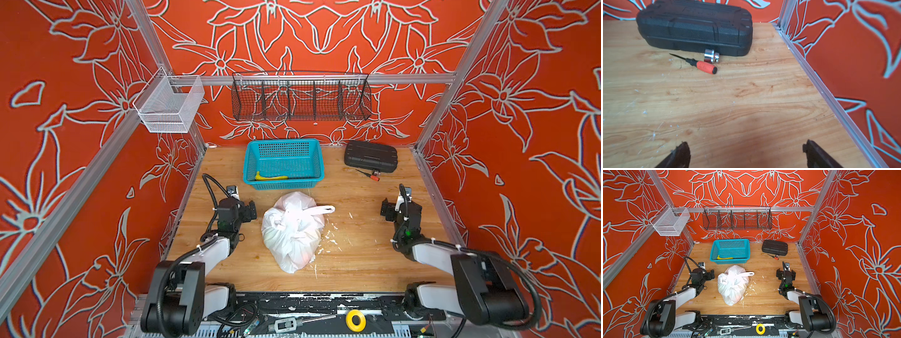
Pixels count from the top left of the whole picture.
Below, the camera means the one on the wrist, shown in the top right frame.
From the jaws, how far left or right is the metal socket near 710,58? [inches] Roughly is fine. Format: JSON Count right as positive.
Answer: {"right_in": -3}
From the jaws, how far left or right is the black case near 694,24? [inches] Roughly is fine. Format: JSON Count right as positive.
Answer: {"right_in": -4}
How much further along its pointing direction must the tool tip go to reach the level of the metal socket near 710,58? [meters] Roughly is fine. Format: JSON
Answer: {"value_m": 0.19}
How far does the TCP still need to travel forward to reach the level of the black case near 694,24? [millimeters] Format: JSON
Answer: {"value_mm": 209}
